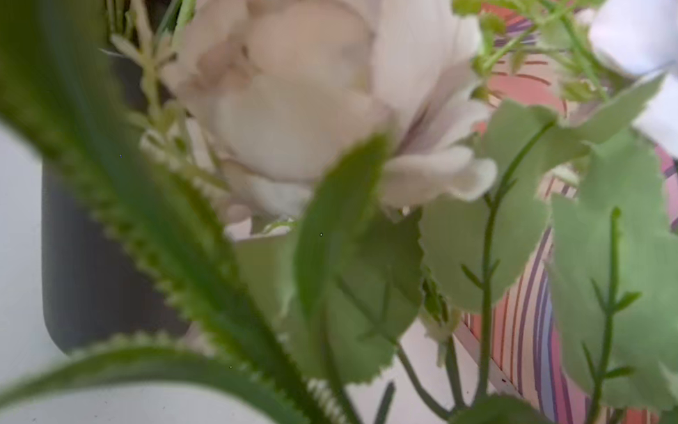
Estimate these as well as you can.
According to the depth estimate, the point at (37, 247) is 372 millimeters from the camera.
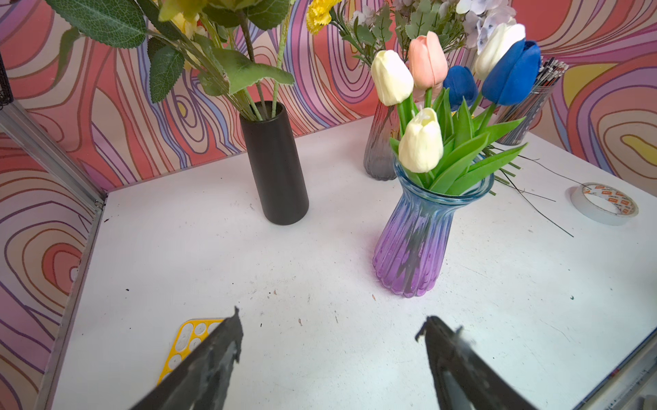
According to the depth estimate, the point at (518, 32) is 196 millimeters from the camera.
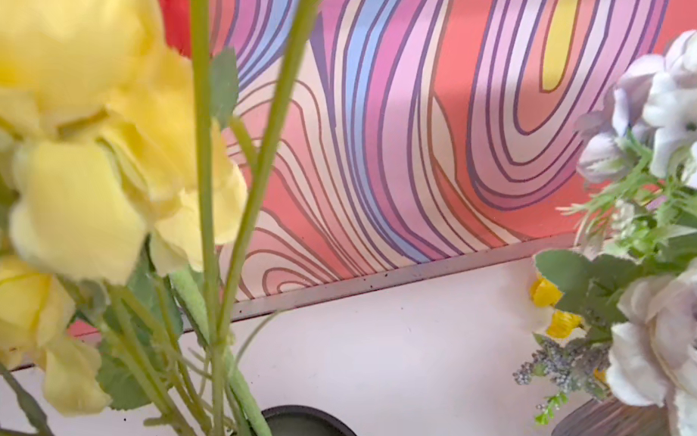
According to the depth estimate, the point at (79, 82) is 70 millimeters from the camera.
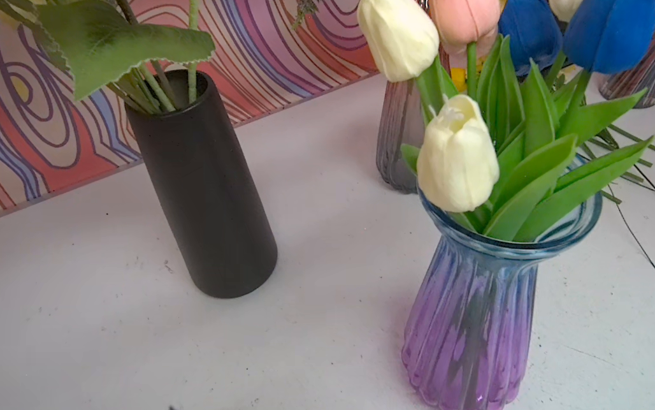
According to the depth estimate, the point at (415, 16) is 201 millimeters from the camera.
